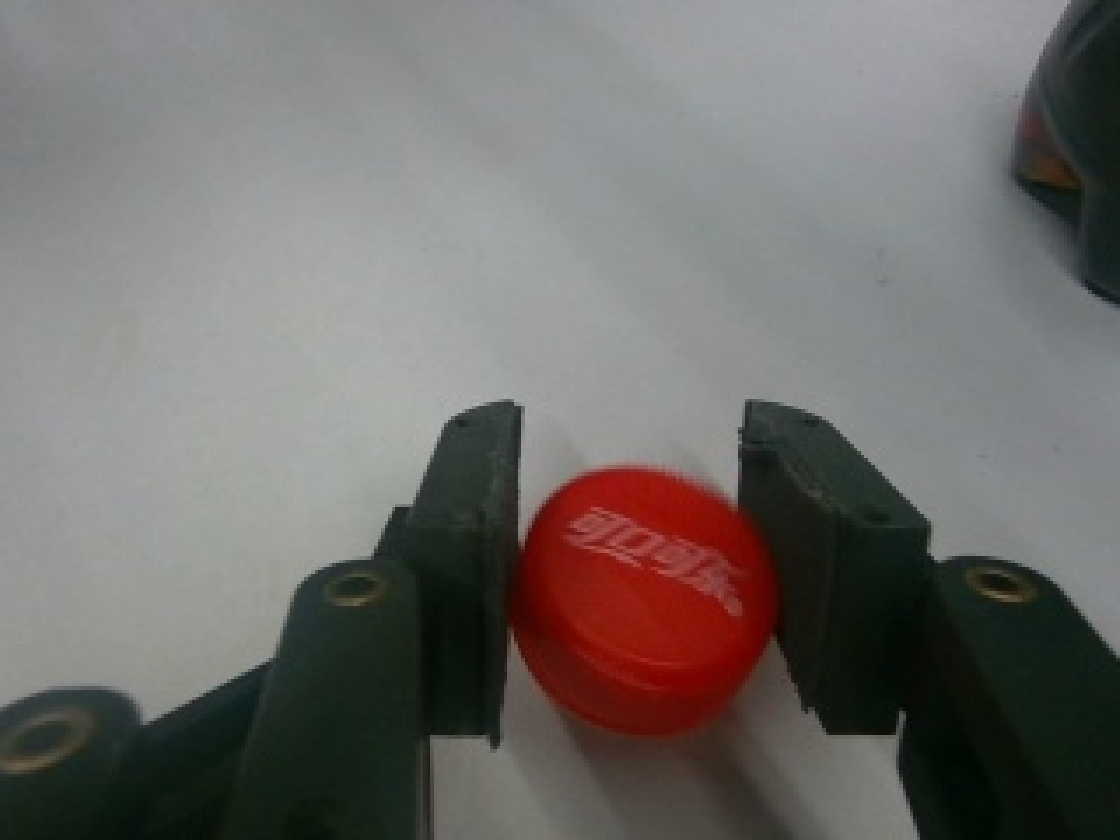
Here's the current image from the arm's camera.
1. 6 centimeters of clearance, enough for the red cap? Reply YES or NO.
YES
